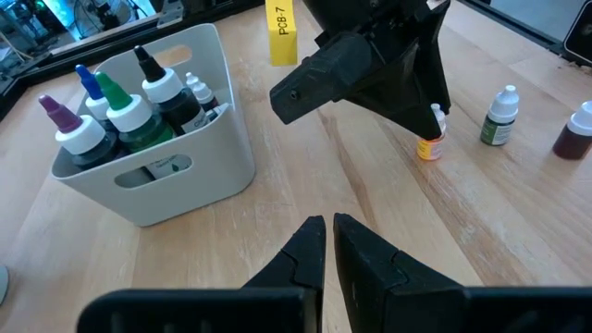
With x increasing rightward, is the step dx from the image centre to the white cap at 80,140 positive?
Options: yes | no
no
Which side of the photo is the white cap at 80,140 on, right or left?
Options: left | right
left
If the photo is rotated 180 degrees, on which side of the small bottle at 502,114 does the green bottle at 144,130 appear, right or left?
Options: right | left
right
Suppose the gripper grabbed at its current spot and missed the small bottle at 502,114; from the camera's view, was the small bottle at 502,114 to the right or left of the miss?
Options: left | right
right
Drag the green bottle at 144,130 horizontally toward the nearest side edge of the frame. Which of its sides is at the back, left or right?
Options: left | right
right
